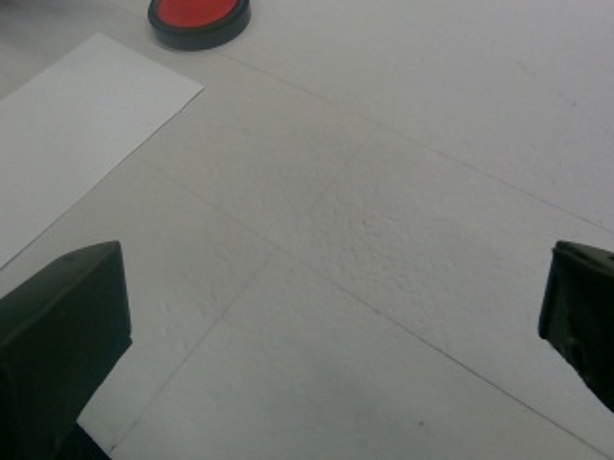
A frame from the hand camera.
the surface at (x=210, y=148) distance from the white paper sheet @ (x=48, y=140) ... 98 mm
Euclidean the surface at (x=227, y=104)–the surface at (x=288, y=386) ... 163 mm
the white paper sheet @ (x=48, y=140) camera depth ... 238 mm
